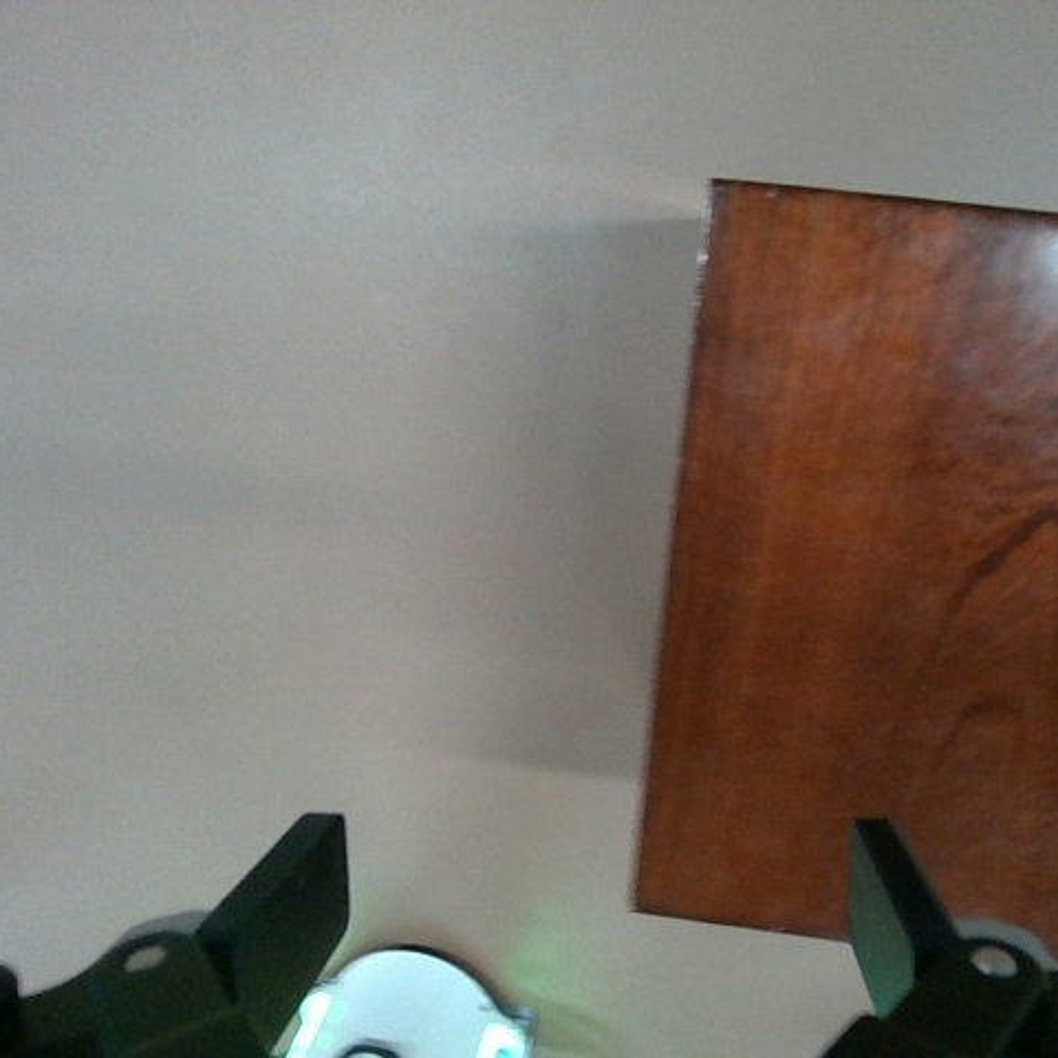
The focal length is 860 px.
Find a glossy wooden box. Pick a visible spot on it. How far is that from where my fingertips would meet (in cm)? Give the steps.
Where the fingertips would meet: at (596, 861), depth ≈ 16.4 cm
Glossy wooden box: at (977, 576), depth ≈ 36.5 cm
Ahead = object depth - fingertip depth = 36.5 - 16.4 = 20.1 cm
Right of the fingertips ≈ 15.0 cm
Down from the fingertips ≈ -4.6 cm
Distance = sqrt(ahead^2 + right^2 + down^2) = sqrt(20.1^2 + 15.0^2 + (-4.6)^2) = 25.5 cm
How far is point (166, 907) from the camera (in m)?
0.724
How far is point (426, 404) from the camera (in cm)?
58.3
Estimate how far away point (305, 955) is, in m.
0.133
